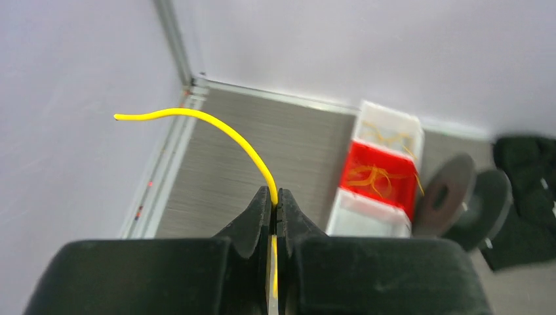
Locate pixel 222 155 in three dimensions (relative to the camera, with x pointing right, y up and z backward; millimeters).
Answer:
(-135, 8, -694)

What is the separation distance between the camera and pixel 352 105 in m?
0.77

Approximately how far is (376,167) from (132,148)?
0.56 meters

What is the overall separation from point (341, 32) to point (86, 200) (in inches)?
22.98

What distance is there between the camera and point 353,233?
63.3cm

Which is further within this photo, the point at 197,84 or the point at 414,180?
the point at 197,84

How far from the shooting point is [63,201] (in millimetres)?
440

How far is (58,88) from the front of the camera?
1.266 ft

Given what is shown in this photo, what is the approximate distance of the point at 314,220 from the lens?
64.0 cm

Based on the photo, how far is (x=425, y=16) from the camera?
0.52 metres

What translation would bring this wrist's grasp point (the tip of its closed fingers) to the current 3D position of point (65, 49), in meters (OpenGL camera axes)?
(-0.289, 0.168, -0.236)

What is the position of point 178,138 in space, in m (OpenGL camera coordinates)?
(-0.247, 0.051, -0.705)

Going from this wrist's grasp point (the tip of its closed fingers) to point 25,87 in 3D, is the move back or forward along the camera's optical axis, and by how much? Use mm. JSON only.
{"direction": "forward", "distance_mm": 189}

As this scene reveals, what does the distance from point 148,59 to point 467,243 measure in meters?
0.72

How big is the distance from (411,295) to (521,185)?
87.3 centimetres

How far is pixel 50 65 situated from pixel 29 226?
22.0cm

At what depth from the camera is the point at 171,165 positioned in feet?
2.21

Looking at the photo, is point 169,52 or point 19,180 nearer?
point 19,180

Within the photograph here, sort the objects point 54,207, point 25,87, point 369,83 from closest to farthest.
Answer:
point 25,87
point 54,207
point 369,83

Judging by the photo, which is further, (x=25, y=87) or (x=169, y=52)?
(x=169, y=52)

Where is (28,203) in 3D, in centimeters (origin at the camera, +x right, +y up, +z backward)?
(-33.5, -6.0, -37.7)

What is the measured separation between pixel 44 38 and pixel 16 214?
0.23 m

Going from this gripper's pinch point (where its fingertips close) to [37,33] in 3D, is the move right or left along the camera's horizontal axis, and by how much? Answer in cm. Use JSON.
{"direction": "left", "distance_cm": 28.9}

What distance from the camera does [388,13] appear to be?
1.736 feet

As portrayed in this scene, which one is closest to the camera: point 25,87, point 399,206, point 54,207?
point 25,87

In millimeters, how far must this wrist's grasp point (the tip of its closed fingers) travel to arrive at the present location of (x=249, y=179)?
527

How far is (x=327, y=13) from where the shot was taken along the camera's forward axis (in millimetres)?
552
